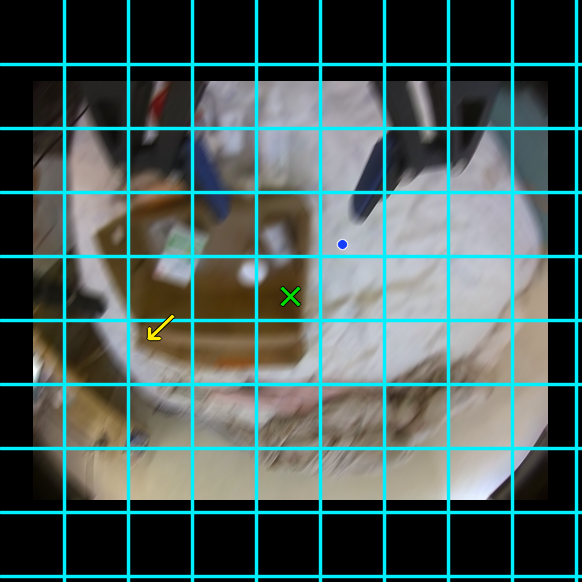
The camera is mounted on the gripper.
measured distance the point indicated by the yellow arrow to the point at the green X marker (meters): 0.273
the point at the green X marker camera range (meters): 0.346
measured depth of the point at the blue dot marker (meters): 0.315
